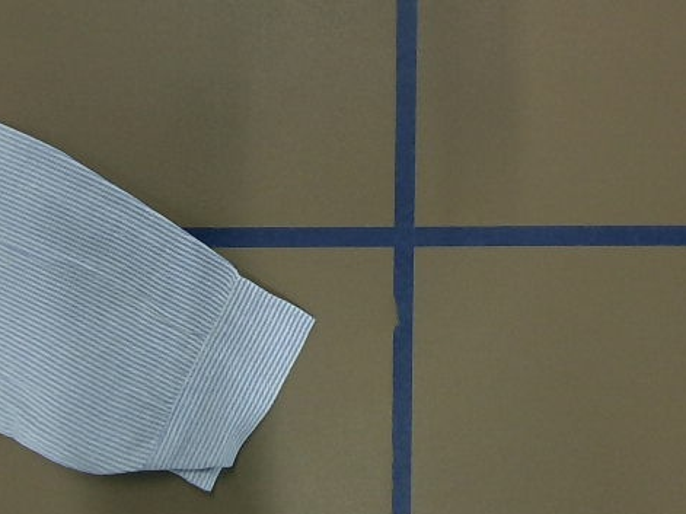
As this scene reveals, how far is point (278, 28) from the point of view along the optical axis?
0.330 meters

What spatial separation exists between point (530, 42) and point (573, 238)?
97 millimetres

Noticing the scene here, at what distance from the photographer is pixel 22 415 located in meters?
0.325

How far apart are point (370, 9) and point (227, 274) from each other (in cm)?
14.6

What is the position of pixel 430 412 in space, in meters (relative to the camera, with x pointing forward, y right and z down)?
(0.339, 0.044, 0.079)

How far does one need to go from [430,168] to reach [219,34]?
0.121 meters

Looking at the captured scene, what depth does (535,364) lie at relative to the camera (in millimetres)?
340

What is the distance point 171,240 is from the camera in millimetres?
327

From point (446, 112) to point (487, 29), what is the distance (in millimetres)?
44

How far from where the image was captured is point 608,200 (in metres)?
0.337

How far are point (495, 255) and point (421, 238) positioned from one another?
3.8 cm

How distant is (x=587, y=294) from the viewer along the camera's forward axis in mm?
339

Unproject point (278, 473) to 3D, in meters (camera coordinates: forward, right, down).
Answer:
(0.340, -0.033, 0.111)

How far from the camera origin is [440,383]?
1.112 feet

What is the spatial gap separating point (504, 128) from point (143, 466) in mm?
242

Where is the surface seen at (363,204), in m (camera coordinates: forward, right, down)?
(0.335, 0.010, -0.026)

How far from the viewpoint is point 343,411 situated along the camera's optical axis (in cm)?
33.9

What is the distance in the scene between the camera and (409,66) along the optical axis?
0.332 m
